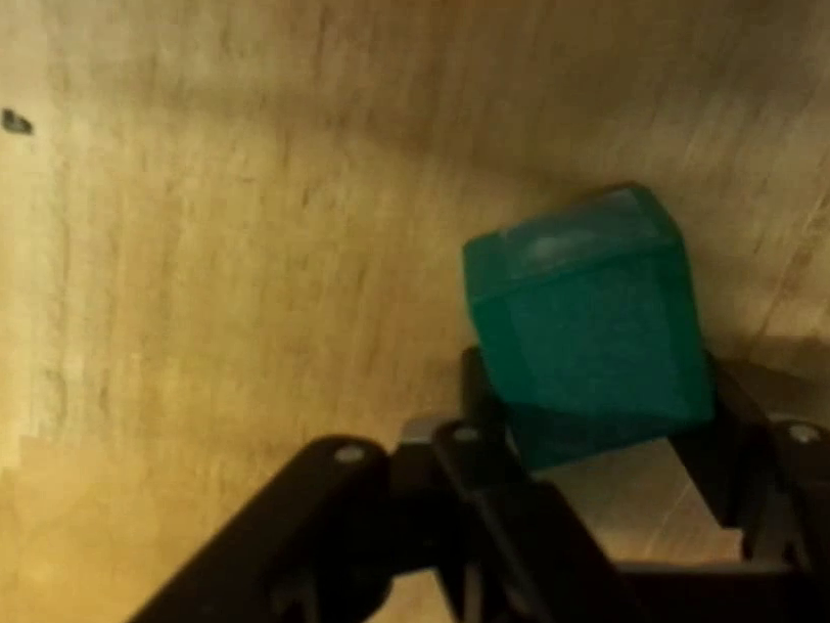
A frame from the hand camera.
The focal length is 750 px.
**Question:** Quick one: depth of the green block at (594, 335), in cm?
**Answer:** about 13.9 cm

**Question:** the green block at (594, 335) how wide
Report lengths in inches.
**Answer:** about 1.6 in

